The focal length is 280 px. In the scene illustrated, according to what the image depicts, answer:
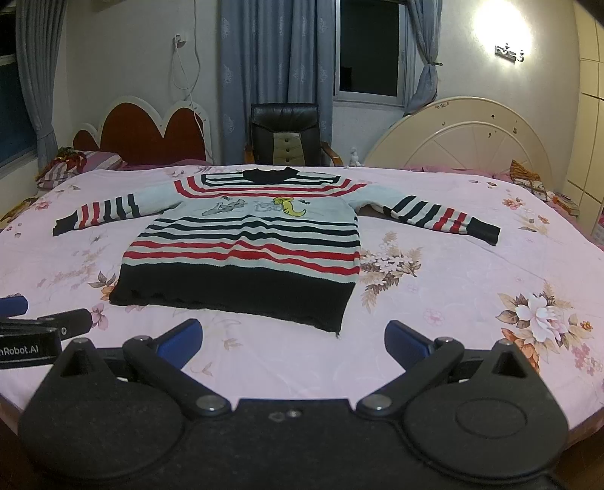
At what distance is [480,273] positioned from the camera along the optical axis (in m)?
0.421

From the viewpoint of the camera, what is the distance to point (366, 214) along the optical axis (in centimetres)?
59.3

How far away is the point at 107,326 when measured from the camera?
32.2 centimetres

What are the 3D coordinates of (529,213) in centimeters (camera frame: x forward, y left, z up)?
(61.7, -69.2, 13.4)

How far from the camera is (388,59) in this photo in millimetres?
1599

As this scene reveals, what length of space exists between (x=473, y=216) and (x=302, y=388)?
23.75 inches

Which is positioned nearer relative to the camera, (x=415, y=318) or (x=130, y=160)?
(x=415, y=318)

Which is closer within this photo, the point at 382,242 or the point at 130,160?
the point at 382,242

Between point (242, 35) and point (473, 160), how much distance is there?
1939 mm

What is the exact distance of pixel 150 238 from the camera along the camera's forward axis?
50.1 centimetres

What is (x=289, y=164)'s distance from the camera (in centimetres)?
170.4

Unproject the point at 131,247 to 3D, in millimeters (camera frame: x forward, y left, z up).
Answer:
(471, 314, 20)

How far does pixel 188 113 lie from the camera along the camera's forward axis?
1.720m

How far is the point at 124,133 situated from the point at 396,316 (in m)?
2.286

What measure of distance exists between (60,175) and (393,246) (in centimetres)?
203.3

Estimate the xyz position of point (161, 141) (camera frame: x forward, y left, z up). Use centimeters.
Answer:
(180.2, 100.9, 87.5)

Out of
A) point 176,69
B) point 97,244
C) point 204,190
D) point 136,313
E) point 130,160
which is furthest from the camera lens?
point 130,160

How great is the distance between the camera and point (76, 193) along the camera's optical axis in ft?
2.213

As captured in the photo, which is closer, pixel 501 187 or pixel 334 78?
pixel 501 187

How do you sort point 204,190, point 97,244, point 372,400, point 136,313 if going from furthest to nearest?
1. point 204,190
2. point 97,244
3. point 136,313
4. point 372,400

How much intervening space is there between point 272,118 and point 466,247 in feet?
4.793

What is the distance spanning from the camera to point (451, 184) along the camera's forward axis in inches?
30.24

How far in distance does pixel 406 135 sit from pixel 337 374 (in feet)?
6.478
